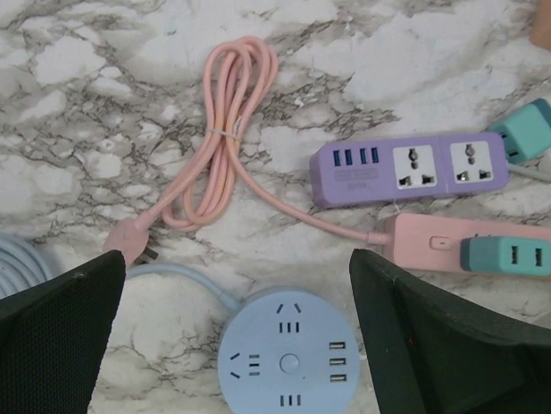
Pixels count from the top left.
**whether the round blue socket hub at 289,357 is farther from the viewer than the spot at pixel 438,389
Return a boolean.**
True

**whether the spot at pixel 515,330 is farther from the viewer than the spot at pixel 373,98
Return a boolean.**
False

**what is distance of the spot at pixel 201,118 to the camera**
329 mm

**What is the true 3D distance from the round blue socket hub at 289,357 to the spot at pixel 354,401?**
80 mm

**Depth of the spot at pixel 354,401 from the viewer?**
320 mm

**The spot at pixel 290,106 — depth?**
341 mm

